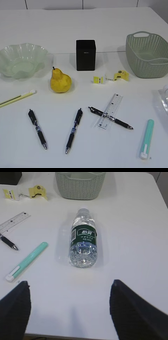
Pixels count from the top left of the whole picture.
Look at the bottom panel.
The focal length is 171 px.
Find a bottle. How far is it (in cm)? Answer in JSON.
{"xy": [84, 239], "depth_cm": 36.7}
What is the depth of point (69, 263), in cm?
39.9
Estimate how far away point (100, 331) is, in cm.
30.9
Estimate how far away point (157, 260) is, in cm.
40.9
